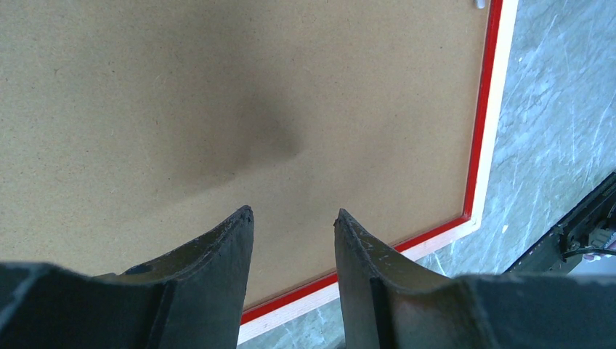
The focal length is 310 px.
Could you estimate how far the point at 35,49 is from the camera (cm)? 12 cm
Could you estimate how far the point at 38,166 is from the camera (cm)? 13 cm
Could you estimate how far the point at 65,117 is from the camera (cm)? 13 cm
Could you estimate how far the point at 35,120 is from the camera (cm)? 12 cm
